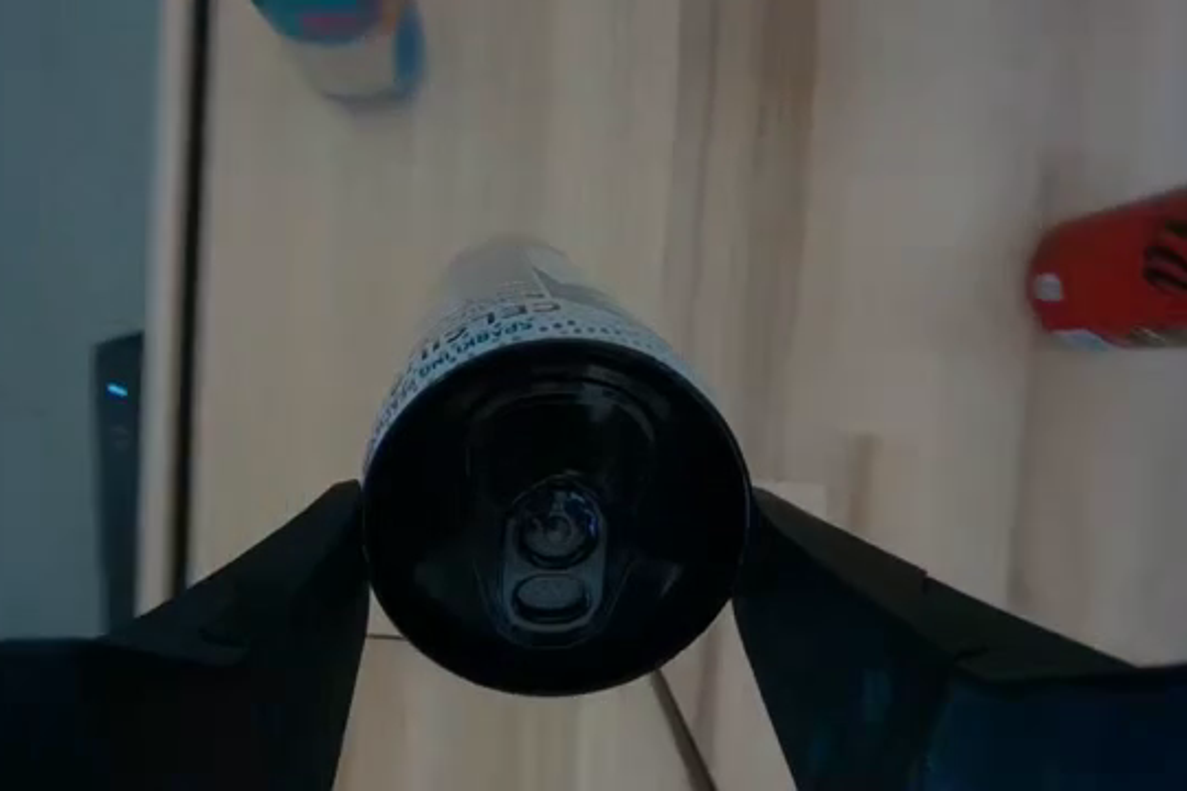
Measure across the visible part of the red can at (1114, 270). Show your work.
Real size ~ 5.7 cm
Endpoints: (1114, 209), (1114, 346)
Apparent size = 346 - 209 = 137 px
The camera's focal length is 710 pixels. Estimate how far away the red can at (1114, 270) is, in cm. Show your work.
Distance from the camera = focal length * real size / apparent size = 710 * 5.7 / 137 = 29.5 cm
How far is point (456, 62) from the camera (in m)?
0.30
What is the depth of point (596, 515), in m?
0.09
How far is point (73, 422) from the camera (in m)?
1.20
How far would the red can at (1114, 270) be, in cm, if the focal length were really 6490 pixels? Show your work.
Distance from the camera = focal length * real size / apparent size = 6490 * 5.7 / 137 = 270.0 cm
